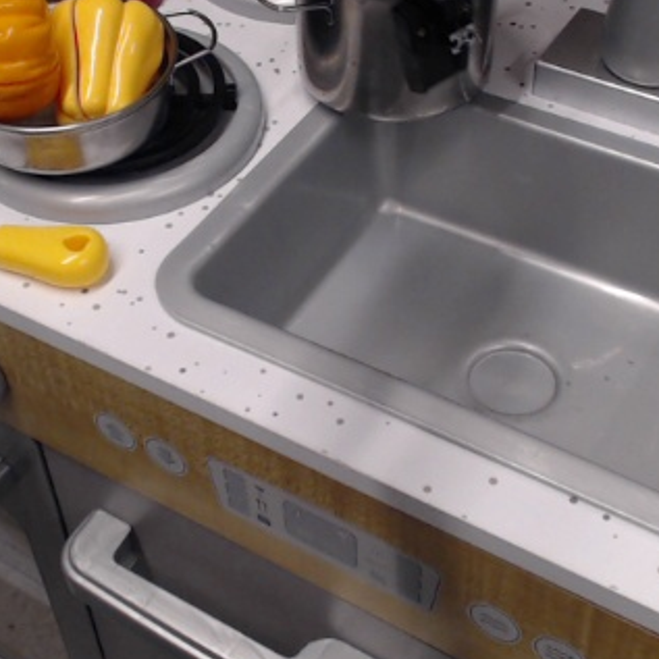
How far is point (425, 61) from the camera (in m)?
0.491
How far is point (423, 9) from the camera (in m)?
0.473
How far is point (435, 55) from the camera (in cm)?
50.5
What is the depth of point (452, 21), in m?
0.468
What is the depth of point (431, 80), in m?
0.515
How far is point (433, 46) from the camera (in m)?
0.486
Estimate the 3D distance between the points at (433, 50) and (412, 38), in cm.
1.3
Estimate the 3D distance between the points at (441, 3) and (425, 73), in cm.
4.7
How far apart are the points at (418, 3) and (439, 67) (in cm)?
4.2
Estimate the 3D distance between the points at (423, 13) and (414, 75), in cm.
3.8
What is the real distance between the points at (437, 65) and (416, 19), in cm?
4.1
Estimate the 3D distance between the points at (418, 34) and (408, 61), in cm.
2.5
